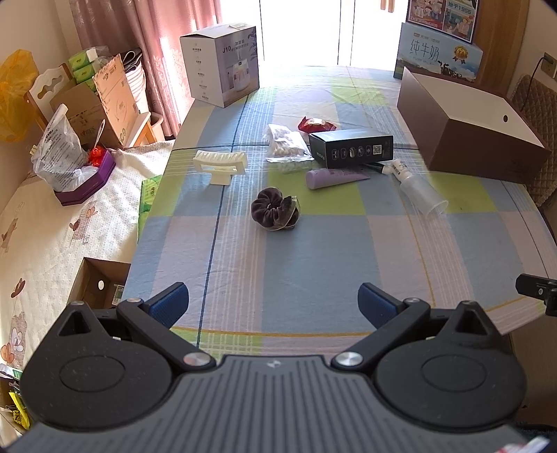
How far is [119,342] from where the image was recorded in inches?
2.38

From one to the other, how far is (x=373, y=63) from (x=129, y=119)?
171.8 cm

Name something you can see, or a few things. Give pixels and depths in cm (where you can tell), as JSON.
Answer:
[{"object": "lilac soft tube", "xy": [336, 177], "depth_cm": 40.0}, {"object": "dark velvet scrunchie", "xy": [276, 208], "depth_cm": 34.5}, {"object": "checked tablecloth", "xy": [313, 271], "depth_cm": 32.2}, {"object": "clear plastic spray bottle", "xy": [420, 191]}, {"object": "cream plastic comb-like holder", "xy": [220, 163], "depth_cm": 40.1}, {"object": "matt black carton", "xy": [352, 147], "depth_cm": 39.1}]

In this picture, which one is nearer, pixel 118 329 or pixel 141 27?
pixel 118 329

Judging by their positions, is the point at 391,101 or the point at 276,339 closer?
the point at 276,339

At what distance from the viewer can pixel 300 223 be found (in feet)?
1.216

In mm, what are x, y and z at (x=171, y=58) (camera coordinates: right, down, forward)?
(-673, -1077, 1365)

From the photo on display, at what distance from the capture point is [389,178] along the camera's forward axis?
424 millimetres

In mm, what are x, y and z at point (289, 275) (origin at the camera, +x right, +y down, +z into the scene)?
(20, 67, 321)

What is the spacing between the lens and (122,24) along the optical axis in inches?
43.19

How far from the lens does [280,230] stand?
364 millimetres

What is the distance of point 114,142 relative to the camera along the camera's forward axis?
3.362 feet

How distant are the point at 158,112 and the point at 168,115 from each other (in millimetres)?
85

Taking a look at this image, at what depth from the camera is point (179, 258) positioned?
0.341 m

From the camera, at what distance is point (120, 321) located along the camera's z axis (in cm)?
8.1

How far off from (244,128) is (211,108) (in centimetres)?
13.9

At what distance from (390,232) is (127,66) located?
154.7 cm

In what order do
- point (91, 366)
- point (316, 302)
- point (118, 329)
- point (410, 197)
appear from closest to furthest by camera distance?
point (91, 366) → point (118, 329) → point (316, 302) → point (410, 197)
